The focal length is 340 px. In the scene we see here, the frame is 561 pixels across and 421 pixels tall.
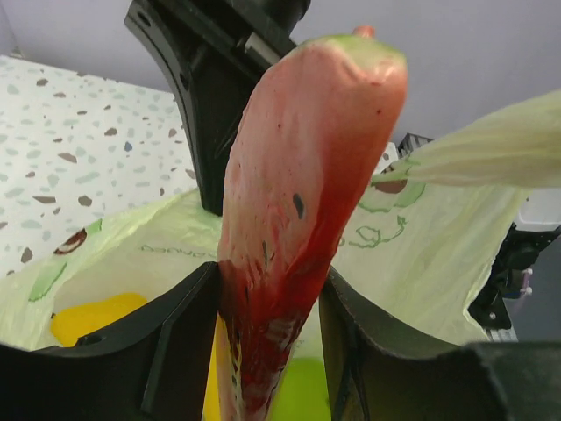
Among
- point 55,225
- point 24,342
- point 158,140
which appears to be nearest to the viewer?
point 24,342

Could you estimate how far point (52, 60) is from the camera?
23.53 inches

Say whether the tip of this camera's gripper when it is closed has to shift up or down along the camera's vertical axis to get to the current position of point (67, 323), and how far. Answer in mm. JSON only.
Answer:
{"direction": "down", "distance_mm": 80}

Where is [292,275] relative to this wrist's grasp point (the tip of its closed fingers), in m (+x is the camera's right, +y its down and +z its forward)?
(0.010, -0.009, -0.061)

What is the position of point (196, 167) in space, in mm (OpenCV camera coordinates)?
(-53, -27, 203)

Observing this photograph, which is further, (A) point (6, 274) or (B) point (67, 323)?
(A) point (6, 274)

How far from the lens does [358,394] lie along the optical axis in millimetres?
70

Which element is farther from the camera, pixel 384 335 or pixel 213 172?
pixel 213 172

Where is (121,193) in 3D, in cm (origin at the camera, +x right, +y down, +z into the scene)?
(-22.2, -2.7, 45.9)

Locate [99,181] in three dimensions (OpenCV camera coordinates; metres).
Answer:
(-0.253, -0.042, 0.460)

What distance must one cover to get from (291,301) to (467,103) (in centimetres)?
69.3

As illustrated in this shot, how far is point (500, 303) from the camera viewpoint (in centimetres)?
50.5

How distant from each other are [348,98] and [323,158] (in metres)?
0.01

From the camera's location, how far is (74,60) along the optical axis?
59.7 centimetres

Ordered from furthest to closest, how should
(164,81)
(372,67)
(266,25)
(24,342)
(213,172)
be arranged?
(164,81)
(24,342)
(213,172)
(266,25)
(372,67)

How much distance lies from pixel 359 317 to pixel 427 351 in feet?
0.16

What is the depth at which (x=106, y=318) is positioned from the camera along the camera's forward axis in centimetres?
32.2

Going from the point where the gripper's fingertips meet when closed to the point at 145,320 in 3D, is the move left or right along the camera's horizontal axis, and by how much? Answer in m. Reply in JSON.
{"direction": "left", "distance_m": 0.027}

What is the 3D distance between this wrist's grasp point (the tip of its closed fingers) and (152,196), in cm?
36.8

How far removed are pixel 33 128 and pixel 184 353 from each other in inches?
21.03

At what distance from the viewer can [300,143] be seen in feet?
0.25

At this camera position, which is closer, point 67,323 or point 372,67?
point 372,67

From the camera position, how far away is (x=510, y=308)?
52.0 cm

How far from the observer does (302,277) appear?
87mm

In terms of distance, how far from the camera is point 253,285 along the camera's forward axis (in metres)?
0.10

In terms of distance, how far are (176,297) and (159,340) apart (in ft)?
0.09
